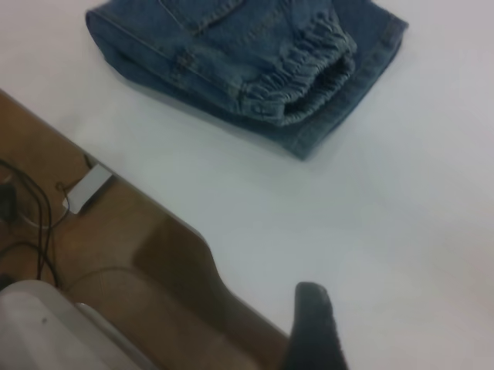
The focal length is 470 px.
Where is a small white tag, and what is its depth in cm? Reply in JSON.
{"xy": [89, 189], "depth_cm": 131.5}
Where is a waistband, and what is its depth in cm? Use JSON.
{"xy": [309, 76], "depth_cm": 40.5}
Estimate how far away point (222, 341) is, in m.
1.16
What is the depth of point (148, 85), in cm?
46.4
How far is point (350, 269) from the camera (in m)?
0.39
